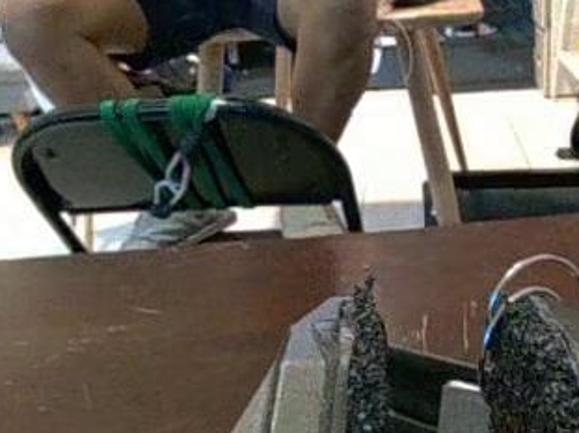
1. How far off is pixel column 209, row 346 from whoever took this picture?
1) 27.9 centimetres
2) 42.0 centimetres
2) 42.0 centimetres
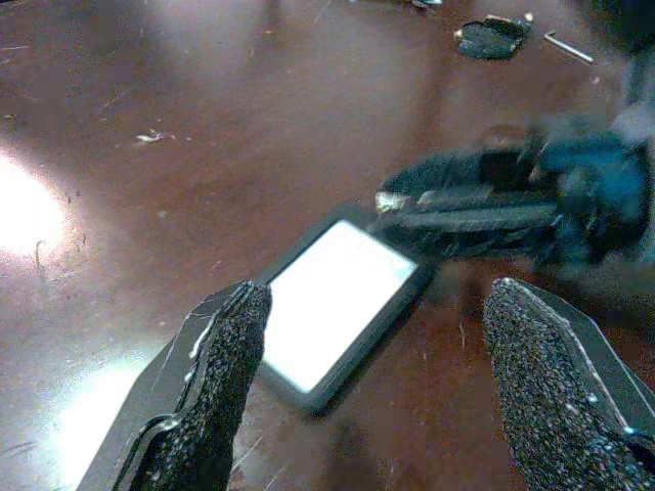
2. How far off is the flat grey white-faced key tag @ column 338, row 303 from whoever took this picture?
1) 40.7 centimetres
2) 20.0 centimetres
2) 20.0 centimetres
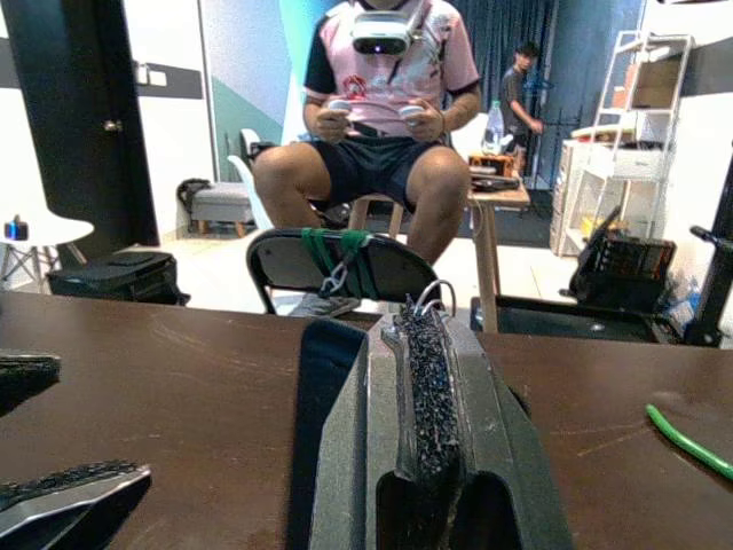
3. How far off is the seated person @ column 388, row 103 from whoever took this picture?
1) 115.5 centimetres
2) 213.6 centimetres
1) 115.5 centimetres
